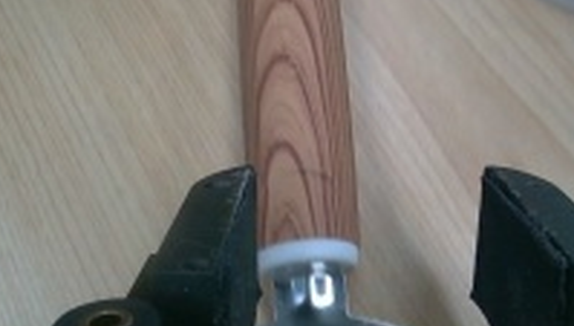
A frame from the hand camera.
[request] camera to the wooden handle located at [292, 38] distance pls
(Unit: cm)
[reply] The camera is 13.4 cm from the wooden handle located at [292, 38].
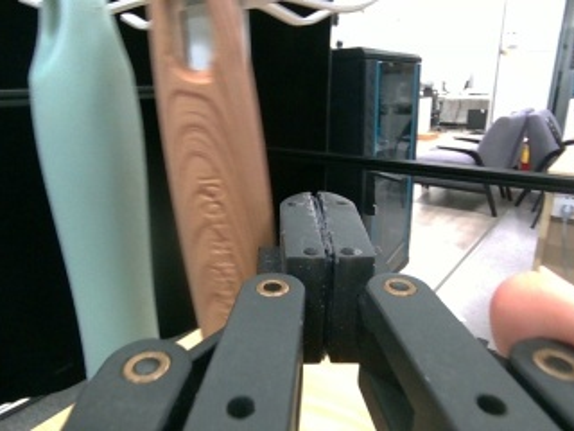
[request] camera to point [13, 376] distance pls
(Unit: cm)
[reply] The camera is 105.1 cm from point [13, 376].
